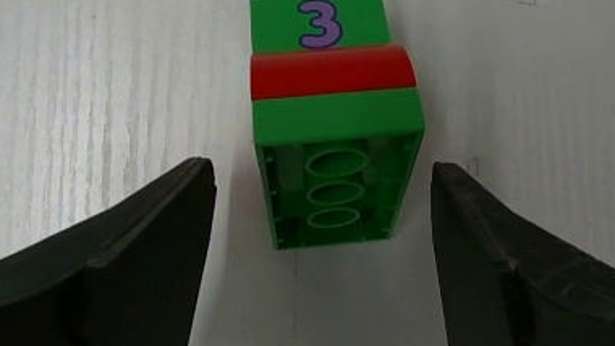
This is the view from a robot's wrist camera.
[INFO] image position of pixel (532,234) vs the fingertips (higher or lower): lower
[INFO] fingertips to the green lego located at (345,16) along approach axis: 22 millimeters
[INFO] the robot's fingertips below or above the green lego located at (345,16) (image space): below
